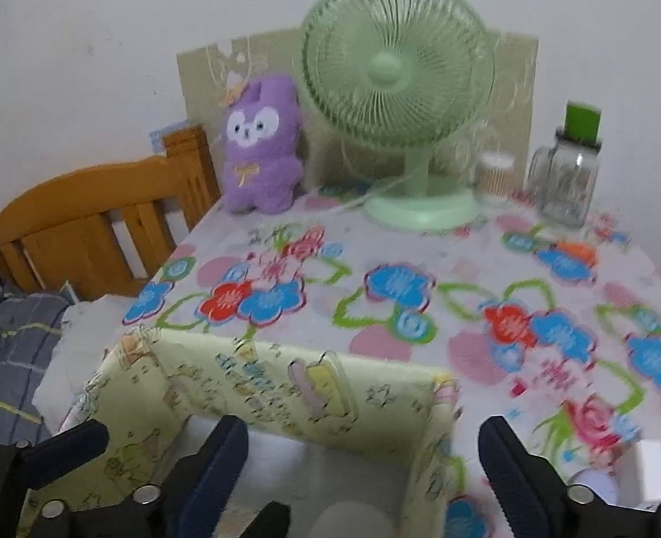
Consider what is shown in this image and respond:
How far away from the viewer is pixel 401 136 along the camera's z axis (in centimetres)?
37.6

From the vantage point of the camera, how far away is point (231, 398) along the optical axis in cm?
20.3

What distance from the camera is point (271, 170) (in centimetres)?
51.4

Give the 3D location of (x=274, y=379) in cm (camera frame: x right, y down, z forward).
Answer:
(-3.1, 5.9, 18.4)

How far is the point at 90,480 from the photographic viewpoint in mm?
144

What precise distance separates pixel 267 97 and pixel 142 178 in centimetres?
29.4

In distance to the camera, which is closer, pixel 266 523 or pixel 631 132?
pixel 266 523

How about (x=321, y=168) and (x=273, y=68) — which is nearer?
(x=273, y=68)

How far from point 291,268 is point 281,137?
0.218 metres

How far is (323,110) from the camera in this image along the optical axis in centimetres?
39.4

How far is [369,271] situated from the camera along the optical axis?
393mm

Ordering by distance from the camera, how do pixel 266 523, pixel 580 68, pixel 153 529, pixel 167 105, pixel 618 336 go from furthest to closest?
pixel 167 105 → pixel 580 68 → pixel 618 336 → pixel 266 523 → pixel 153 529

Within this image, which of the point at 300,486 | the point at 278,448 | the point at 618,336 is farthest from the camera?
the point at 618,336

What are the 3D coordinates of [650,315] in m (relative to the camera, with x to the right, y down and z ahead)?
(0.363, 0.035, 0.284)

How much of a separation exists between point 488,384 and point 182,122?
25.05 inches

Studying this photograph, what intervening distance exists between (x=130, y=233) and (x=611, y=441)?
33.77 inches

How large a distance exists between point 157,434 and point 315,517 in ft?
0.399

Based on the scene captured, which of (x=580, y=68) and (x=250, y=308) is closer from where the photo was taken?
(x=250, y=308)

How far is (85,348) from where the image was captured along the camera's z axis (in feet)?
1.448

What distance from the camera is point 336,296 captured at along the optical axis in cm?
36.2

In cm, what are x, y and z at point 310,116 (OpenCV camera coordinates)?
(-3.8, -25.7, 56.2)

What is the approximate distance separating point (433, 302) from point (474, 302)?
0.043m

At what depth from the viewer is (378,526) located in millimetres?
154
